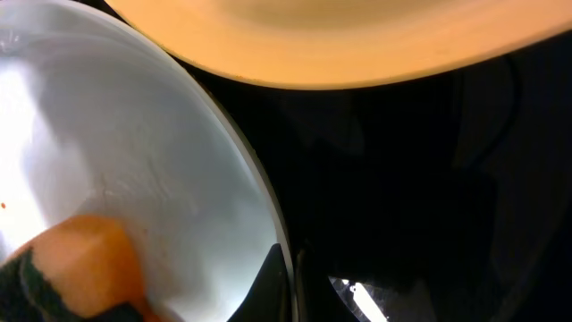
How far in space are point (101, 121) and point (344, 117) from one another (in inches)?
3.50

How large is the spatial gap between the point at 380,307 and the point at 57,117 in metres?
0.139

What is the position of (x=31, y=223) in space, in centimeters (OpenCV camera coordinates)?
(-11.8, 3.0, 13.4)

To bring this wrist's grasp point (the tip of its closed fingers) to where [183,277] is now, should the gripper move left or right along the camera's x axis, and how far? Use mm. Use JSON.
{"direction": "left", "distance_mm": 38}

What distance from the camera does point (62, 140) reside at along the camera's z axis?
116 millimetres

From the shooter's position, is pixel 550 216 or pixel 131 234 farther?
pixel 131 234

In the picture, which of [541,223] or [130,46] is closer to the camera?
[541,223]

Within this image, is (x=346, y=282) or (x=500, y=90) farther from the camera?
(x=346, y=282)

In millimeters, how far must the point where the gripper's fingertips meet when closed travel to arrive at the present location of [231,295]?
26

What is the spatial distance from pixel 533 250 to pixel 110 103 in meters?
0.139

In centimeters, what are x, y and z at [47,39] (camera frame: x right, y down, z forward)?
(-8.8, -4.5, 10.7)

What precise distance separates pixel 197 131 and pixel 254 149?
2.0 centimetres

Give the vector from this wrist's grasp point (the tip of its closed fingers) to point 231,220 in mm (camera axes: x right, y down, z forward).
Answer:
(-17, -14, 4)

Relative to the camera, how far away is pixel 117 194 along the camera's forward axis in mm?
113

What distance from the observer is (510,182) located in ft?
0.239

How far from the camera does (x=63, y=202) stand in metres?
0.125

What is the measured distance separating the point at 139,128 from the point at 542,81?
0.384ft

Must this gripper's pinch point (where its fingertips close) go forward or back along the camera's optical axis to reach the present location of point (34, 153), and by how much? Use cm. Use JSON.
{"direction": "forward", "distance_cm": 2.8}

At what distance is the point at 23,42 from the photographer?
0.365ft

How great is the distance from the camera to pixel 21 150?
12.5 cm

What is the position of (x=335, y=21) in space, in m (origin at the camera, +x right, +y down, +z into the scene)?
(0.014, -0.036, 0.076)

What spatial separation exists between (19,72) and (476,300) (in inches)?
7.19

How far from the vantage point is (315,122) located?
8.8 centimetres

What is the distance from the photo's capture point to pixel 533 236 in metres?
0.074

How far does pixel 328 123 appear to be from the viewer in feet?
0.283
